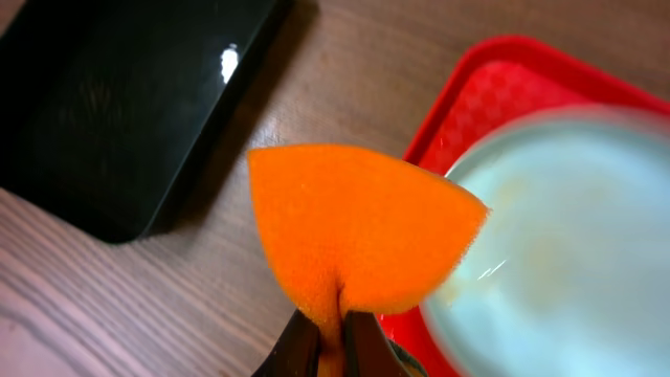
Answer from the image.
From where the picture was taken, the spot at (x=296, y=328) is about 0.07 metres away.
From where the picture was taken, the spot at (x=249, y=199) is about 0.27 metres away.
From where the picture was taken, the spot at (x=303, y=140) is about 0.28 metres away.
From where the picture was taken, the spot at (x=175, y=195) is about 0.25 metres away.
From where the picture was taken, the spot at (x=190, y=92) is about 0.29 metres away.
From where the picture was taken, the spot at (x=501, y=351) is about 0.23 metres away.
